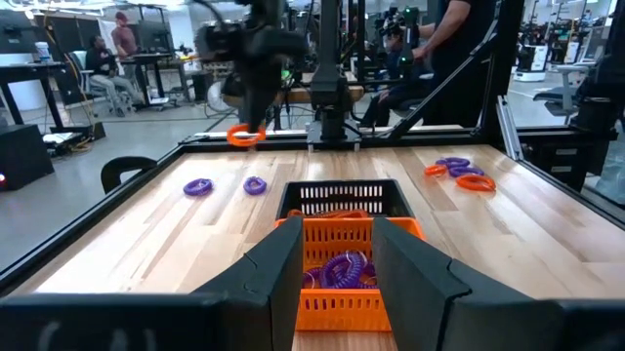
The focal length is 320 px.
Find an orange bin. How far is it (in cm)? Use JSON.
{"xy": [335, 308], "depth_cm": 26.8}
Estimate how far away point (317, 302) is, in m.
0.27
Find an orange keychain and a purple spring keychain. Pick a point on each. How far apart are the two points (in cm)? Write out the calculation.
Orange keychain: at (479, 183), depth ~ 55.0 cm
Purple spring keychain: at (198, 188), depth ~ 58.2 cm
Offset across the image ~ 50.1 cm
Depth offset = 58.2 - 55.0 = 3.2 cm
Straight-line distance = sqrt(offset across the image**2 + depth offset**2) = sqrt(50.1**2 + 3.2**2) = 50.2 cm
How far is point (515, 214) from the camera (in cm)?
45.4
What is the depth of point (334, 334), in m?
0.28
